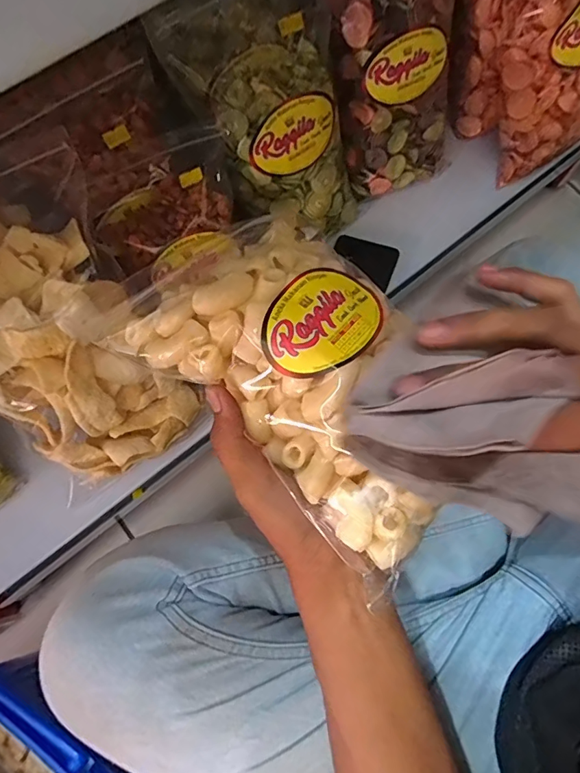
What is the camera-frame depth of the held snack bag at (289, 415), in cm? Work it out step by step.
Edge pixels: (132, 297), (412, 550)
Actual span across the view ≈ 24.2 cm
Span in pixels = √((412 - 132)² + (550 - 297)²) = 377 px
Focal length ≈ 470 px
Depth = focal length · actual span / span in pixels = 470 · 24.2 / 377 = 30.2 cm
